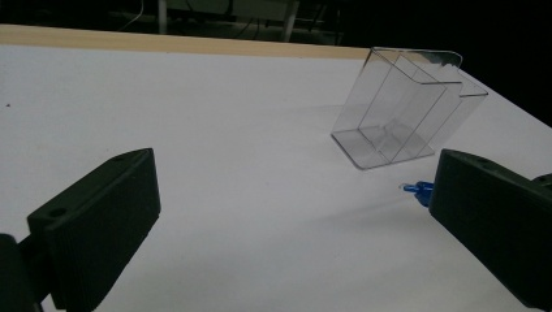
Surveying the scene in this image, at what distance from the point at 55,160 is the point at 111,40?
24.3 centimetres

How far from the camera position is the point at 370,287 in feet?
0.651

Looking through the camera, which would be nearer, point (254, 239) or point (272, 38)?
point (254, 239)

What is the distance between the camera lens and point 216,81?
34.2cm

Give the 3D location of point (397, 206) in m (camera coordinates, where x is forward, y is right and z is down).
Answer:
(0.263, 0.113, 0.047)

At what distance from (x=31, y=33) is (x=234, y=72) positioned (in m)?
0.258

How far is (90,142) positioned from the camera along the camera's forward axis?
0.231 m

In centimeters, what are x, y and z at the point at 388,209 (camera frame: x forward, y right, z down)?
(25.7, 10.2, 4.9)

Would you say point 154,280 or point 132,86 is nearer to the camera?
point 154,280

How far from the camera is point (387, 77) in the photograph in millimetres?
237

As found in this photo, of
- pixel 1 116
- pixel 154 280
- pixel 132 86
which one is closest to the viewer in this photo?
pixel 154 280

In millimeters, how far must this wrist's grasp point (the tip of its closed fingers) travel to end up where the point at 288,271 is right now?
107

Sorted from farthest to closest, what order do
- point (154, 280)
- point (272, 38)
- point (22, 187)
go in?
point (272, 38) → point (22, 187) → point (154, 280)

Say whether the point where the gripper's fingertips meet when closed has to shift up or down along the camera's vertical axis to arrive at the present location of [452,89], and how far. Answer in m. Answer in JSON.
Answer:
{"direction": "up", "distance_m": 0.066}

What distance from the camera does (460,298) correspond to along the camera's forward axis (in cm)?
20.9

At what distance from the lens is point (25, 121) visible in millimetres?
230

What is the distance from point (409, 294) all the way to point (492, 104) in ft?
1.526

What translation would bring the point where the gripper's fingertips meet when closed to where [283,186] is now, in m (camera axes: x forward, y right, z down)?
(0.134, -0.004, 0.019)

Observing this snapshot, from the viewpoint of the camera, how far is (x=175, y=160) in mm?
239

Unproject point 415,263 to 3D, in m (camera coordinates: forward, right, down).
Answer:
(0.222, 0.110, 0.085)

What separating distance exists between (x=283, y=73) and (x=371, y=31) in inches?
45.59

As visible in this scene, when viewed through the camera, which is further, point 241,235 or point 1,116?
point 1,116

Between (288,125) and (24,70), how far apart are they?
266mm

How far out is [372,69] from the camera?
25.0 cm

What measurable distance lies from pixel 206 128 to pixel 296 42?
210.0 cm

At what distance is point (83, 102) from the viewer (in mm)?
263

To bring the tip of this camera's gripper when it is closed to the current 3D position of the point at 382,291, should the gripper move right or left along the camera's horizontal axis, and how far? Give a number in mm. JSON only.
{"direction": "right", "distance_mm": 65}
